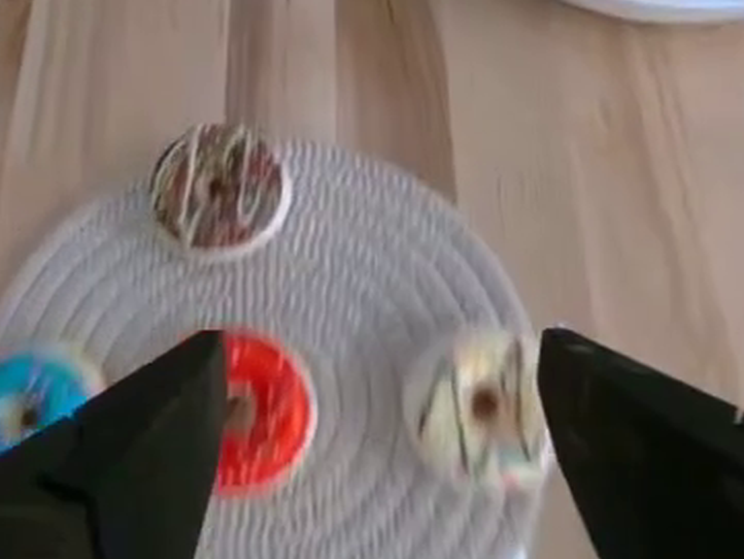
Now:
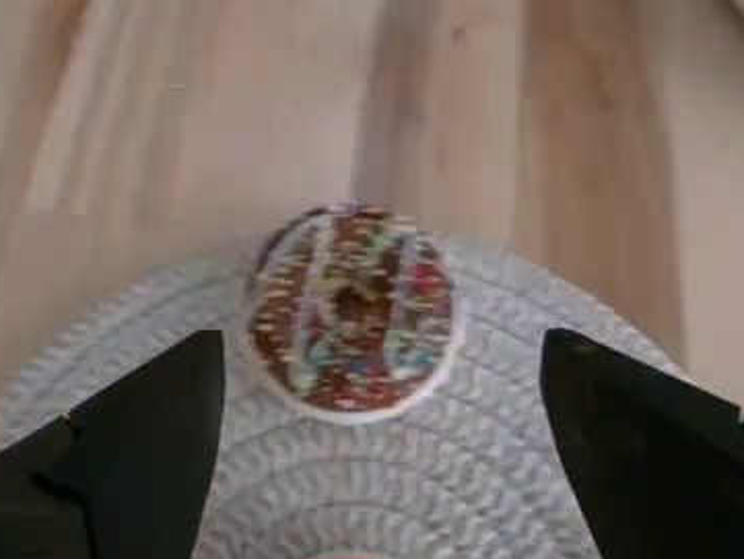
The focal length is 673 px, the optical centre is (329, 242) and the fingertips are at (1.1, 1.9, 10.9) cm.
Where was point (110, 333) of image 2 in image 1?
[71, 238]
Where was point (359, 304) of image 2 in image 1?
[222, 187]
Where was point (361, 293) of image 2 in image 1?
[223, 180]
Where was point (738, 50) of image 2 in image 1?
out of view
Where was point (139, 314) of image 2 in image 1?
[89, 221]
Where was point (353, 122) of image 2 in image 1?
[221, 71]
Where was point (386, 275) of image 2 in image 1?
[234, 165]
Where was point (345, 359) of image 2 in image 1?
[214, 218]
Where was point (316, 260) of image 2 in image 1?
[191, 163]
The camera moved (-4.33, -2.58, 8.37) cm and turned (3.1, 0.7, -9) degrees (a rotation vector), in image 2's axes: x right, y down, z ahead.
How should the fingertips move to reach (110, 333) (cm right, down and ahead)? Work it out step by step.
Same point in image 1: (71, 238)
Lens distortion: small
Corrected for the turn = (71, 238) rotated by (-3.1, -0.7, 9) degrees = (63, 233)
Disparity in y = 233 - 333 = -100 px
Pixels from centre = 233 - 242 = -9 px
Depth = (focal length * move down - pixels from centre * move ahead) / disparity = (673 * (-2.58) - (-9) * 8.37) / (-100) = (-1736.34 - (-75.33)) / (-100) = -1661.01 / (-100) = 16.6 cm
Right of the camera = (x - centre x) * depth / focal length = (110 - 329) * 16.6 / 673 = -5.4 cm
Down from the camera = (y - centre y) * depth / focal length = (333 - 242) * 16.6 / 673 = 2.2 cm
Offset = (right, down, depth) - fingertips = (-5.4, 2.2, 16.6) - (1.1, 1.9, 10.9) = (-6.5, 0.3, 5.7) cm
Is that point where the fingertips would close? no
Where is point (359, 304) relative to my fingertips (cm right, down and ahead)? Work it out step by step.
Same point in image 1: (222, 187)
Lens distortion: small
Corrected for the turn = (222, 187) rotated by (-3.1, -0.7, 9) degrees = (221, 207)
Disparity in x = 221 - 359 = -138 px
Pixels from centre = 221 - 329 = -108 px
Depth = (focal length * move right - pixels from centre * move ahead) / disparity = (673 * (-4.33) - (-108) * 8.37) / (-138) = (-2914.09 - (-903.96)) / (-138) = -2010.13 / (-138) = 14.6 cm
Right of the camera = (x - centre x) * depth / focal length = (359 - 329) * 14.6 / 673 = 0.7 cm
Down from the camera = (y - centre y) * depth / focal length = (304 - 242) * 14.6 / 673 = 1.3 cm
Offset = (right, down, depth) - fingertips = (0.7, 1.3, 14.6) - (1.1, 1.9, 10.9) = (-0.4, -0.6, 3.7) cm
Is that point where the fingertips would close? no
